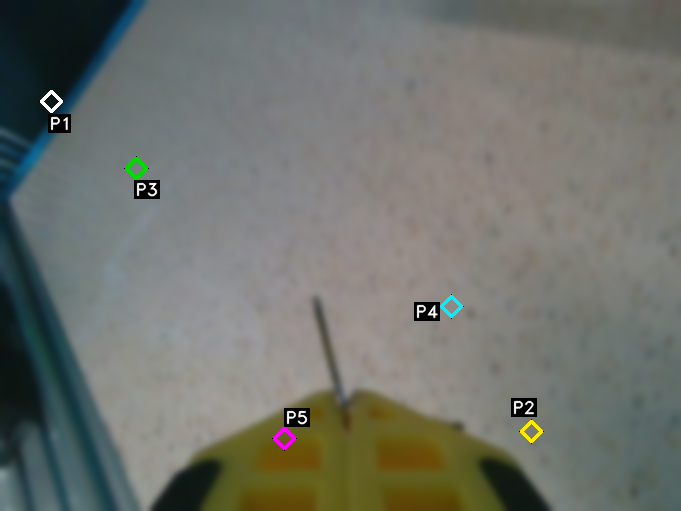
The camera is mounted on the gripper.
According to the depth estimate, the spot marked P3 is 370 mm from the camera.
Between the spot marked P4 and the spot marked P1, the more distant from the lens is the spot marked P1.
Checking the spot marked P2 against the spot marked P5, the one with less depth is the spot marked P5.
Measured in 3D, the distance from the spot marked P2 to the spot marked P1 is 689 mm.
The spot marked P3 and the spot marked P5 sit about 363 mm from each other.
